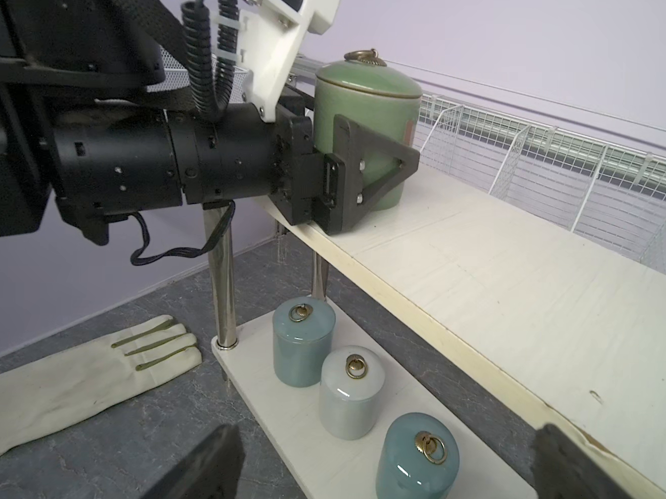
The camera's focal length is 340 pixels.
(1) Give the depth of the cream glove @ (x=68, y=385) relative to the camera. Round it.
Solution: About 0.52 metres.
(2) What depth does the camera see the point at (x=555, y=359) at? Round it.
Solution: About 0.15 metres.
(3) Depth reading at the point at (x=534, y=384)? Round it.
Solution: About 0.14 metres.
(4) Depth to the point at (x=280, y=465), please. Round it.
Solution: About 0.45 metres.
(5) What distance is the point at (x=643, y=326) from the camera at? Round it.
Solution: About 0.17 metres.
(6) Give me the range from the camera to the point at (x=518, y=159). Round it.
Solution: About 0.49 metres.
